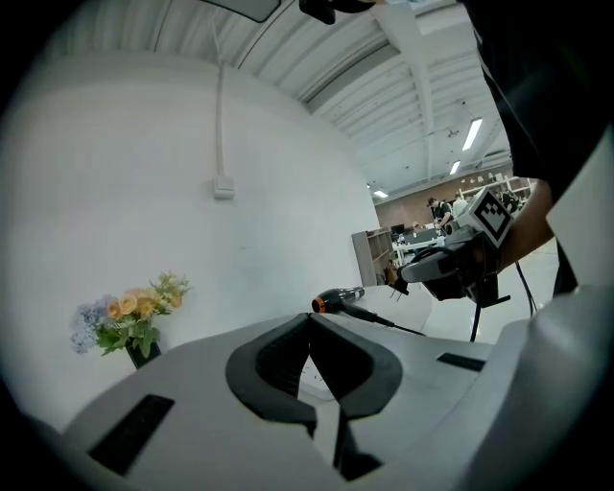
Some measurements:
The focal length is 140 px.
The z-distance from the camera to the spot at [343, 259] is 1160 millimetres.
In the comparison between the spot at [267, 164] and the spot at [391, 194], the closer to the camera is the spot at [267, 164].
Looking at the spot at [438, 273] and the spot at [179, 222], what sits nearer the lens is the spot at [438, 273].
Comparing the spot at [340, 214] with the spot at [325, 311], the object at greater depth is the spot at [340, 214].
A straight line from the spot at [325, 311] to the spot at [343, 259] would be 743 millimetres long.
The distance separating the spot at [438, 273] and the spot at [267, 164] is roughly 904 millimetres.
